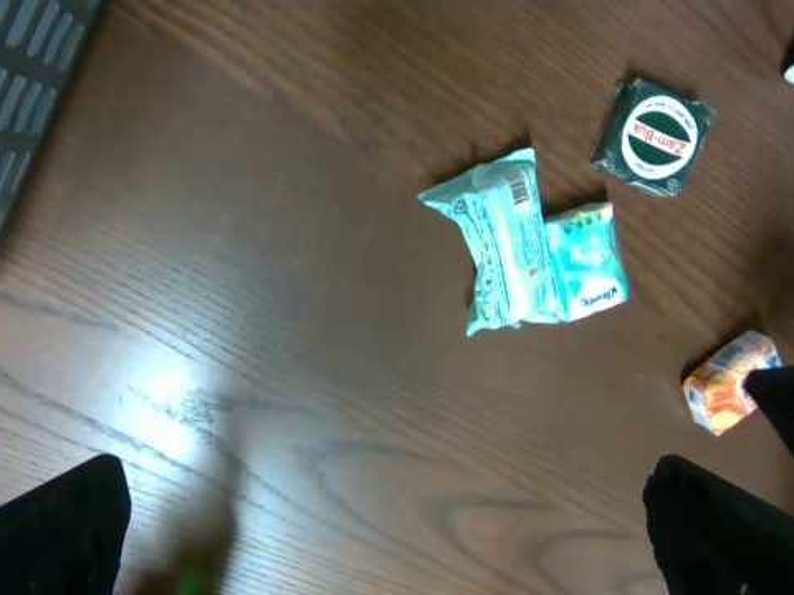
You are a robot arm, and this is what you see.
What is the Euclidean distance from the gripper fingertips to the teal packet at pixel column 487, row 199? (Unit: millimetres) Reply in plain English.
Around 277 mm to the teal packet at pixel column 487, row 199.

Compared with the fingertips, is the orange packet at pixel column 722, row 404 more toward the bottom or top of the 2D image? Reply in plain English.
The orange packet at pixel column 722, row 404 is nearer the top of the 2D image than the fingertips.

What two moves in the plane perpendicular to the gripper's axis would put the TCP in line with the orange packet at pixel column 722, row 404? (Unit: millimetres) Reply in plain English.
To line the gripper up with the orange packet at pixel column 722, row 404 in its own frame, it should move 266 mm to the right and 186 mm down.

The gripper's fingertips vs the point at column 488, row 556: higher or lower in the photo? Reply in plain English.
The gripper's fingertips are higher in the photo.

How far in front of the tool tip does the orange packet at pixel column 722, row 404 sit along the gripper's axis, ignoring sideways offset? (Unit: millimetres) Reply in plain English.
Roughly 269 mm ahead of the tips.

